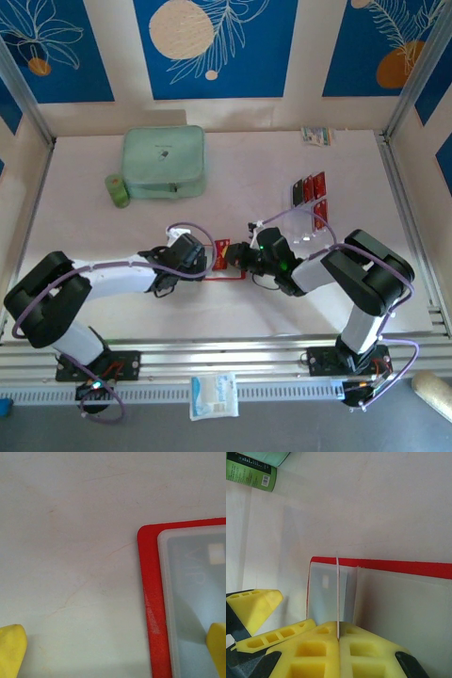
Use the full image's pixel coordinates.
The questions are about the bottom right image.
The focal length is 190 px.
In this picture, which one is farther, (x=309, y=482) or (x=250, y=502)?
(x=250, y=502)

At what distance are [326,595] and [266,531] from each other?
28.1 cm

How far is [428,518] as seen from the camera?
0.095 m

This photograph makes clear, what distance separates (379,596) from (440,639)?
0.130 feet

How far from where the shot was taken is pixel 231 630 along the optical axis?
21.2 centimetres

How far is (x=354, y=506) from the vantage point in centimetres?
14.6

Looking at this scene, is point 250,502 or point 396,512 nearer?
point 396,512

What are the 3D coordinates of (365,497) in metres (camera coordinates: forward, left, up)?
(0.136, -0.020, 0.049)

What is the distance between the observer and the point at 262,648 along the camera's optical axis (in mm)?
120

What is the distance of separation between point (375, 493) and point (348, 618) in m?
0.088

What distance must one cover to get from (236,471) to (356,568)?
30.6 cm

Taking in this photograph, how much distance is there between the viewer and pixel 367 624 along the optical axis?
0.118 meters

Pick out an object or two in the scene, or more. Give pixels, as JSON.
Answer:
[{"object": "card", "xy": [337, 589]}]

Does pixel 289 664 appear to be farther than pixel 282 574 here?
No

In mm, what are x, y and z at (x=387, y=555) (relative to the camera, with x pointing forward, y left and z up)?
(115, -30, 6)

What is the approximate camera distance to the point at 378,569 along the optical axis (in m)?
0.118

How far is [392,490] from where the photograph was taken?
0.116 metres

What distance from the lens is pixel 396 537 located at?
11.1cm
